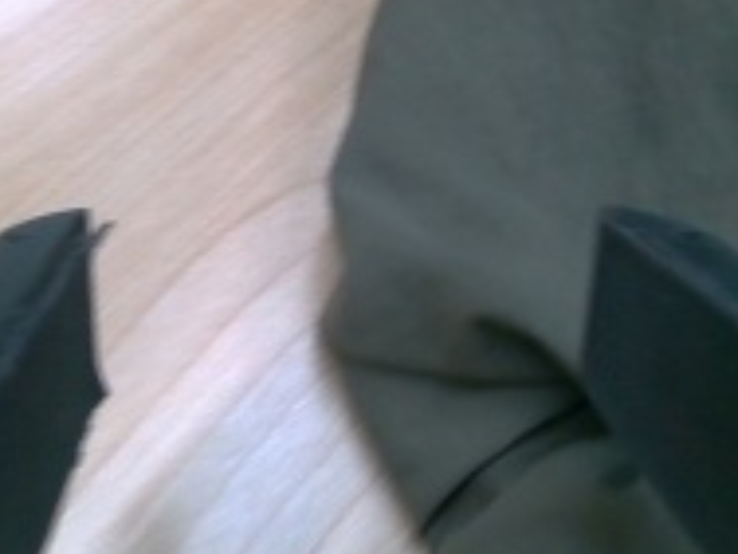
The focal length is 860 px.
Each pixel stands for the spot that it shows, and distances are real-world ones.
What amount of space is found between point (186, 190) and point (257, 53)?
0.042m

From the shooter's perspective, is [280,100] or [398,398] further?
[280,100]

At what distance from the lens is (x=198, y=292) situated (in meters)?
0.158

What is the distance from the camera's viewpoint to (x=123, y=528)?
0.443 feet

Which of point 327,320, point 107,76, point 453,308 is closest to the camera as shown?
point 453,308

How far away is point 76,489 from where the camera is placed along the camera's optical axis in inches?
5.39

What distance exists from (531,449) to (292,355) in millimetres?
47

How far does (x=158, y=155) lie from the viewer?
0.568 ft

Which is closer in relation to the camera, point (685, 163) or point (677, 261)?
point (677, 261)

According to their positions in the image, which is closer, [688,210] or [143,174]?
[688,210]

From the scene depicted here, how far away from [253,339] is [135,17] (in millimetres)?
88

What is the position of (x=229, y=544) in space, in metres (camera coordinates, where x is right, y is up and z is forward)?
(-0.023, -0.042, 0.136)

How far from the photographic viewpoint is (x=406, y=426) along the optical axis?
14.0cm

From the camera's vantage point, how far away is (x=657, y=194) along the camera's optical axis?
14.5cm

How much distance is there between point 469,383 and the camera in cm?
13.5

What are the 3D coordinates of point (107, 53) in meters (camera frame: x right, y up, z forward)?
(-0.060, 0.051, 0.186)

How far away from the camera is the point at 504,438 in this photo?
13.1cm

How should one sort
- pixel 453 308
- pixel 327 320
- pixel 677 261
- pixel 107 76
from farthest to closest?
pixel 107 76
pixel 327 320
pixel 453 308
pixel 677 261

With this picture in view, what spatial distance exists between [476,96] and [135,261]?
7.0 cm

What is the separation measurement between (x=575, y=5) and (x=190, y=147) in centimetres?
8.0

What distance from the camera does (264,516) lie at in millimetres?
139

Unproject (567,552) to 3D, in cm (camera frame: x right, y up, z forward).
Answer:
(2.6, -3.7, 12.2)

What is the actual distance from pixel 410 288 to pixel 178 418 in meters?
0.046
